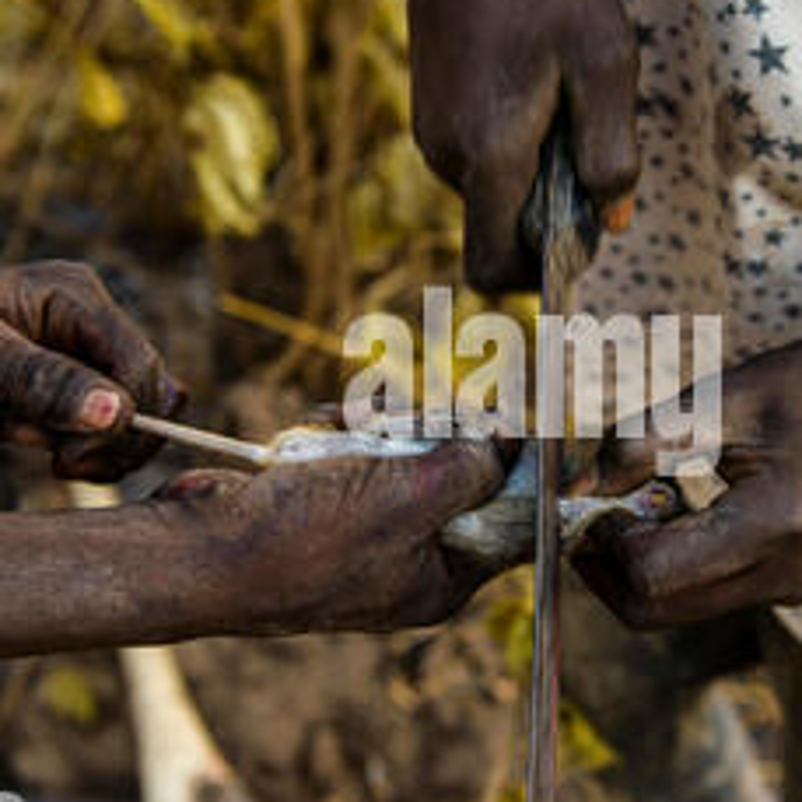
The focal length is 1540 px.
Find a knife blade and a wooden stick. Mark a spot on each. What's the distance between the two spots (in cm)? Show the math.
Knife blade: pixel (562, 264), depth ≈ 64.4 cm
Wooden stick: pixel (204, 439), depth ≈ 62.4 cm
Gap in the image plane ≈ 16.2 cm
Depth gap = 64.4 - 62.4 = 2.0 cm
Straight-line distance = sqrt(gap in the image plane^2 + depth gap^2) = sqrt(16.2^2 + 2.0^2) = 16.3 cm
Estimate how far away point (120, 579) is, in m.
0.55
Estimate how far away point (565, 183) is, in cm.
64.2
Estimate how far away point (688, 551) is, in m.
0.60
